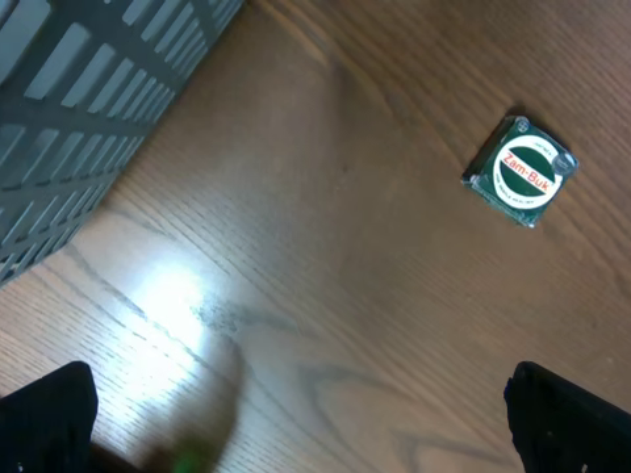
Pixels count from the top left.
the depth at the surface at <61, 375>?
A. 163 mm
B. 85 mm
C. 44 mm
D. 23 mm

B. 85 mm

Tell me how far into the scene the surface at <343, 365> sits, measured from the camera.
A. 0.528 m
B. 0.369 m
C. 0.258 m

B. 0.369 m

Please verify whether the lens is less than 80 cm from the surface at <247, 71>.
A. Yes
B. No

A. Yes

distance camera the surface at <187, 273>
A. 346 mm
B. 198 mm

A. 346 mm

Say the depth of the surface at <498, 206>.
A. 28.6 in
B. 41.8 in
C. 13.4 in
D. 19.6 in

C. 13.4 in

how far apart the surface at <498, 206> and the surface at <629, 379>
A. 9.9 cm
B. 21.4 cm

B. 21.4 cm

